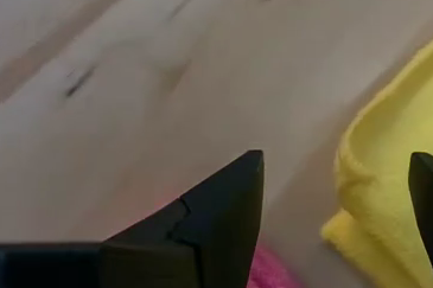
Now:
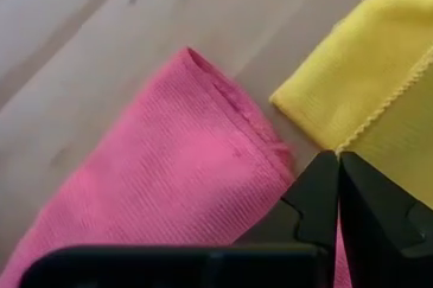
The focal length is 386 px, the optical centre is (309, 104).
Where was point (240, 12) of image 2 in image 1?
[257, 119]
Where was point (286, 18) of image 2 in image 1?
[323, 131]
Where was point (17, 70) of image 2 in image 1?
out of view
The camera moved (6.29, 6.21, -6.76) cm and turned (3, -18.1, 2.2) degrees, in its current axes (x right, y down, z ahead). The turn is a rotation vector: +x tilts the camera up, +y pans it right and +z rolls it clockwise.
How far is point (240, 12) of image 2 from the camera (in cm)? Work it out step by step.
Same point in image 1: (257, 119)
Lens distortion: small
Corrected for the turn = (257, 119) rotated by (-3, 18.1, -2.2) degrees = (381, 139)
Parallax in x = 381 − 240 = 141 px
Pixels from centre = 381 − 309 = 72 px
Depth = (focal length × move right − pixels from centre × move ahead) ÷ parallax = (386 × 6.29 − 72 × (-6.76)) ÷ 141 = (2427.94 − (-486.72)) ÷ 141 = 2914.66 ÷ 141 = 20.7 cm
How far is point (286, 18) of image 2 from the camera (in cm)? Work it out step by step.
Same point in image 1: (323, 131)
Lens distortion: small
Corrected for the turn = (323, 131) rotated by (-3, 18.1, -2.2) degrees = (453, 151)
Parallax in x = 453 − 286 = 167 px
Pixels from centre = 453 − 309 = 144 px
Depth = (focal length × move right − pixels from centre × move ahead) ÷ parallax = (386 × 6.29 − 144 × (-6.76)) ÷ 167 = (2427.94 − (-973.44)) ÷ 167 = 3401.38 ÷ 167 = 20.4 cm
